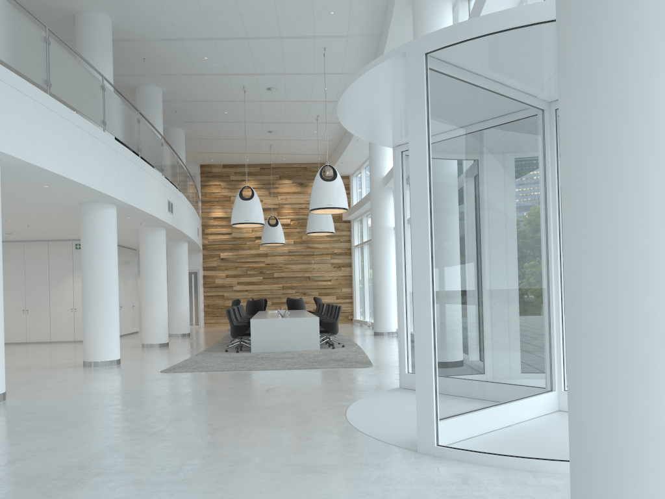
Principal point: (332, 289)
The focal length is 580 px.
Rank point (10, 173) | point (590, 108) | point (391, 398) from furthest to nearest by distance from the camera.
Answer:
1. point (10, 173)
2. point (391, 398)
3. point (590, 108)

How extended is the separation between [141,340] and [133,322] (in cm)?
363

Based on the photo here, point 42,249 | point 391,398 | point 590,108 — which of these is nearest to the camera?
point 590,108

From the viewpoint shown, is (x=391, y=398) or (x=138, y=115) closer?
(x=391, y=398)

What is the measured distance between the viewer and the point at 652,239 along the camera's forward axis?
2.04 meters

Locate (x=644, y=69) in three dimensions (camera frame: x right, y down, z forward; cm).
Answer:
(111, -78, 205)

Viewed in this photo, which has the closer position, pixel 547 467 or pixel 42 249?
pixel 547 467

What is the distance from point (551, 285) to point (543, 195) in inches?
24.1

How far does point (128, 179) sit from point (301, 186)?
13.2 metres

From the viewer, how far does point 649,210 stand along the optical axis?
2.04 meters

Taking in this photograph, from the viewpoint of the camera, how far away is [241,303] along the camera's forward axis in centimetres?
2372

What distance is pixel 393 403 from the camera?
21.2ft

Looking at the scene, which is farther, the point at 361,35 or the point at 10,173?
the point at 361,35

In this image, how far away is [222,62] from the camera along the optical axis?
13420mm

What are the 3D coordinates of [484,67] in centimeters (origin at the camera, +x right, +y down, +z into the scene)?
(108, -158, 409)

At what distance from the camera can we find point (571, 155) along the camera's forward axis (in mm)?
2292

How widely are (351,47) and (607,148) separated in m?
11.7

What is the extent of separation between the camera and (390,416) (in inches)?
226

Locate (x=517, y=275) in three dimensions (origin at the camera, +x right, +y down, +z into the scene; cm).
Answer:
(128, -10, 399)

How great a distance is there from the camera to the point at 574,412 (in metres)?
2.32

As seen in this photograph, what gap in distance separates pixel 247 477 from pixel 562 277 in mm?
2544

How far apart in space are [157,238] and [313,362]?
21.3ft

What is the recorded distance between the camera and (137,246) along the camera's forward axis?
2030 cm
